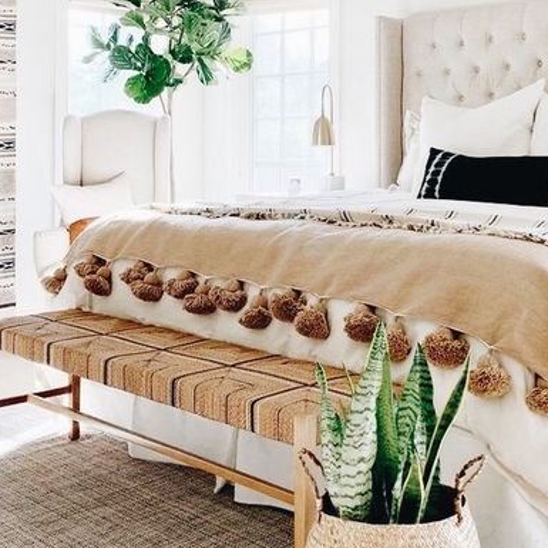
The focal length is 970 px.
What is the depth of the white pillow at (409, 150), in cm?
453.9
